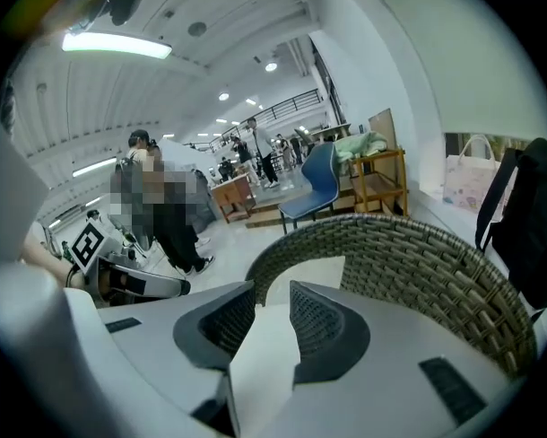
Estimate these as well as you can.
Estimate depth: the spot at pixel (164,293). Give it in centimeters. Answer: Roughly 13 cm.
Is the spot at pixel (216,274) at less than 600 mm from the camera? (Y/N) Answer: N
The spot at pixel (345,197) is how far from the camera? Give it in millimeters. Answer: Roughly 1603 mm from the viewpoint.
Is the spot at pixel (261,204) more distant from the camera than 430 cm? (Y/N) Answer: N
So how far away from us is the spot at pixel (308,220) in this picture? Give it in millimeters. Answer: 1593 mm, roughly.
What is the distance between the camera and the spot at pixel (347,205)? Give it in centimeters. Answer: Close to 141 cm.
